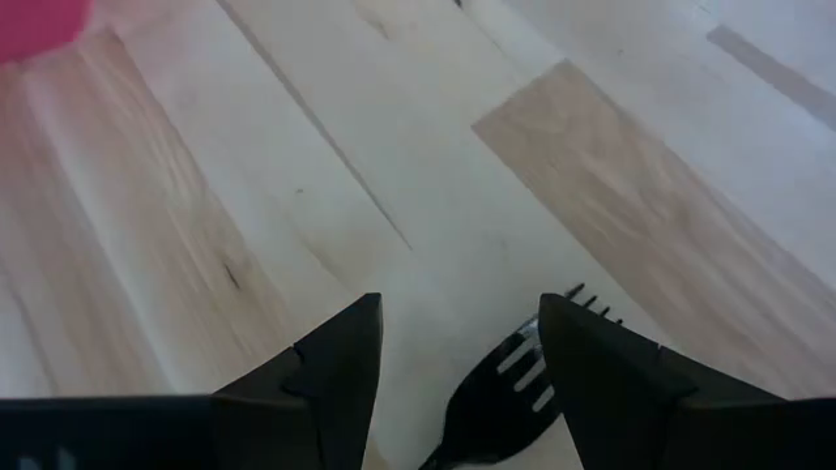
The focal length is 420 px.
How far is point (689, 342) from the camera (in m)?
0.122
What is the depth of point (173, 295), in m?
0.143
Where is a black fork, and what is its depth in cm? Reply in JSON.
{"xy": [503, 391], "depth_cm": 12.2}
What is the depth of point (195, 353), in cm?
13.6
